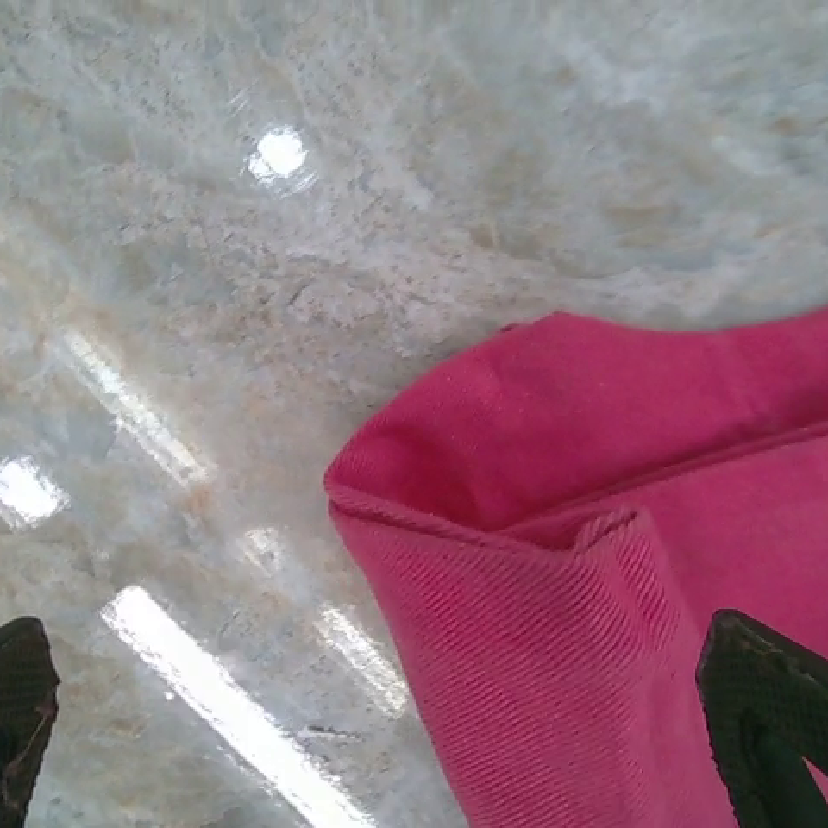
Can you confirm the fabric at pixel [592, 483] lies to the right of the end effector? Yes.
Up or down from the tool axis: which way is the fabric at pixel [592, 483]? Down.
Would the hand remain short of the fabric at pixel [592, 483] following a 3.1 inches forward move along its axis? Yes.
